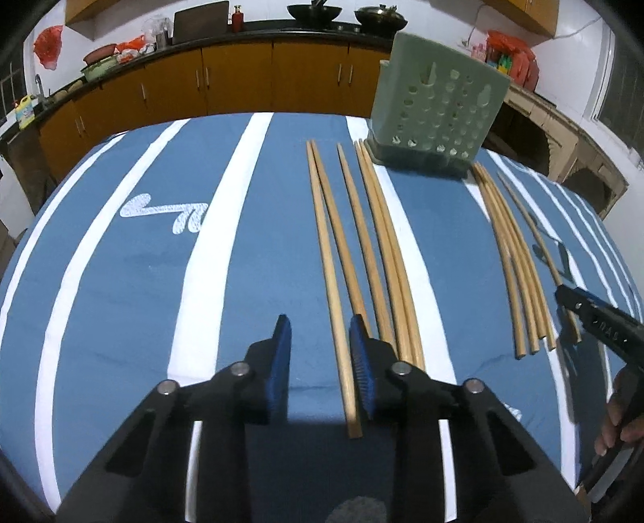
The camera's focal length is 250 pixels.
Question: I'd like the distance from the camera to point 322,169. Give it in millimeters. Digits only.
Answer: 218

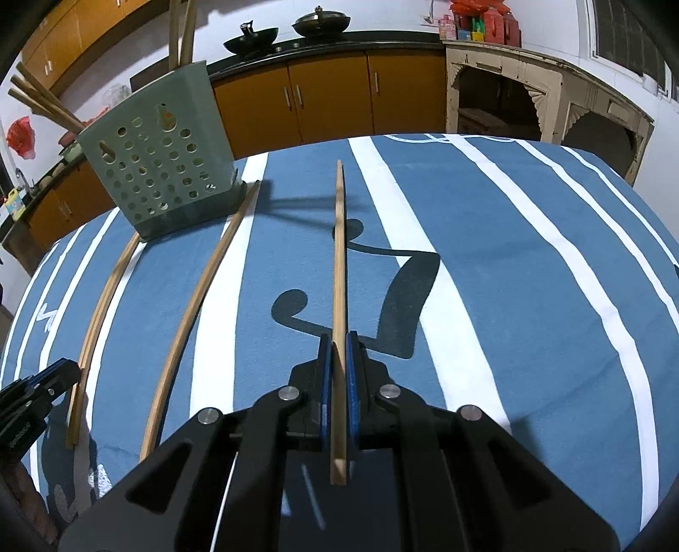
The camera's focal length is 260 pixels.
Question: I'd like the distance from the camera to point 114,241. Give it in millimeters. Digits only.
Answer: 241

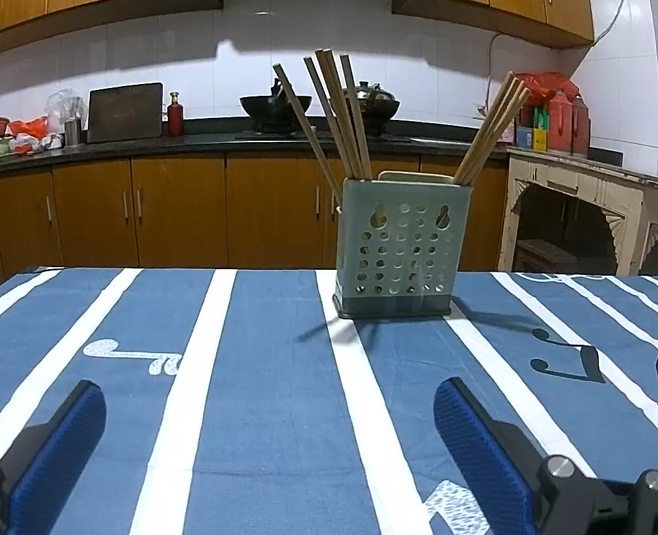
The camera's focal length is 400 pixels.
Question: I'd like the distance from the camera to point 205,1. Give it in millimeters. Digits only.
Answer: 1564

